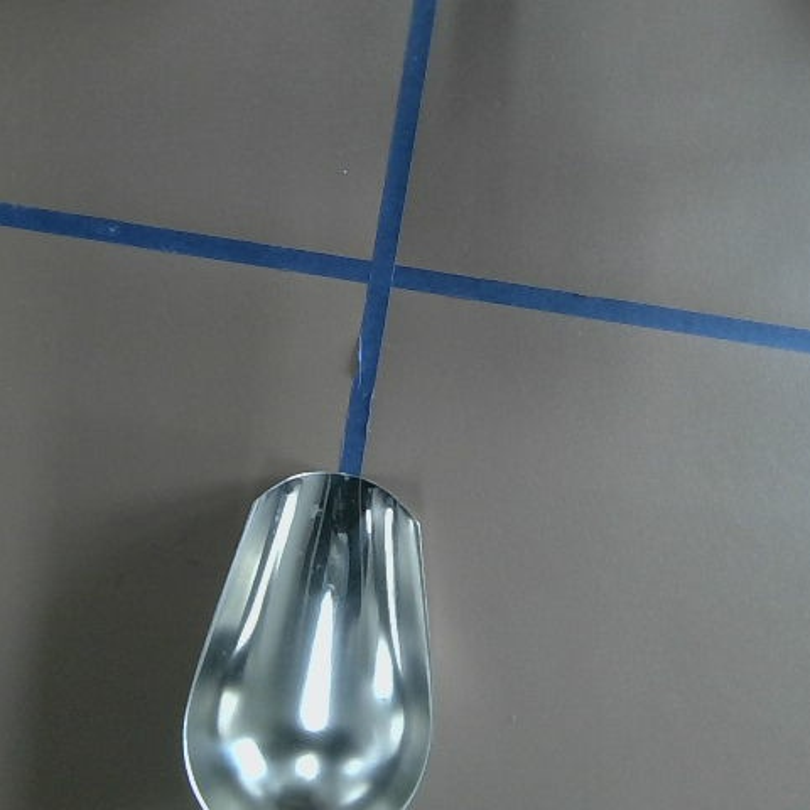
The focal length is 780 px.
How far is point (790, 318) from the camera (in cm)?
34.4
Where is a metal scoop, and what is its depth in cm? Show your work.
Position in the image: (311, 701)
Endpoints: (206, 641), (427, 641)
Apparent size = 427 - 206 = 221 px
Actual size: about 9.0 cm
Depth = focal length * actual size / apparent size = 780 * 9.0 / 221 = 31.8 cm
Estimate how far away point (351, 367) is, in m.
0.341
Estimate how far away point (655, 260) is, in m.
0.342
